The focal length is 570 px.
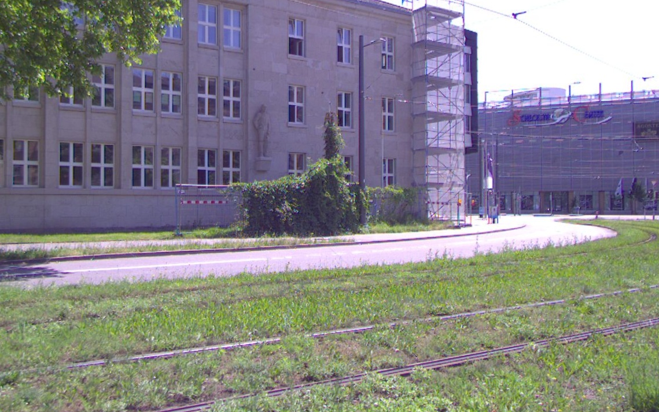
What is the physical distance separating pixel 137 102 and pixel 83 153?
3541 millimetres

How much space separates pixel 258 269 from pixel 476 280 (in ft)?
11.9

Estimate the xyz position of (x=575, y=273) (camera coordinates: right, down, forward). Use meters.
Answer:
(4.23, 1.12, 10.66)

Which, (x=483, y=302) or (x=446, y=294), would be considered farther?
(x=446, y=294)

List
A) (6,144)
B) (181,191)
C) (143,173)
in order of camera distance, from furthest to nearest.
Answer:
(143,173) > (181,191) > (6,144)

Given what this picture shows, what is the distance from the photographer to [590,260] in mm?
13056

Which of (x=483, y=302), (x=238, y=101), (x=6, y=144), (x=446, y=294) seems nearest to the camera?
(x=483, y=302)

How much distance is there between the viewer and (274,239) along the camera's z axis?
62.1ft

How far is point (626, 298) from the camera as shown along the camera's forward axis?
322 inches

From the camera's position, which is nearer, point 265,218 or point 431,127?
point 265,218

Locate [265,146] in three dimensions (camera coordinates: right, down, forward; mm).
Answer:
(-3370, -2995, 29613)

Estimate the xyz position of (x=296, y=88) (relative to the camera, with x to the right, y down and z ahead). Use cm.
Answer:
(-199, -664, 3324)

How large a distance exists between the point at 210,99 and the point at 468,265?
2546cm

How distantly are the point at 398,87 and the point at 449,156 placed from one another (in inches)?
198

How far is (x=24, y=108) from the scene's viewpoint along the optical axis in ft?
74.0

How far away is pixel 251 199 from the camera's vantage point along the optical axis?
2317 cm

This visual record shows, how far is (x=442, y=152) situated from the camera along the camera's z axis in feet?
115

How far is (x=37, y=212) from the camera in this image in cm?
2266

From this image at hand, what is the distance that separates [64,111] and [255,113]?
9.45 metres

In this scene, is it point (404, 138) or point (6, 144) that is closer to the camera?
point (6, 144)

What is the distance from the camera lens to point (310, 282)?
818 centimetres

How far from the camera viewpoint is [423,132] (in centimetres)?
3398

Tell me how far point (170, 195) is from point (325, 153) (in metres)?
7.53
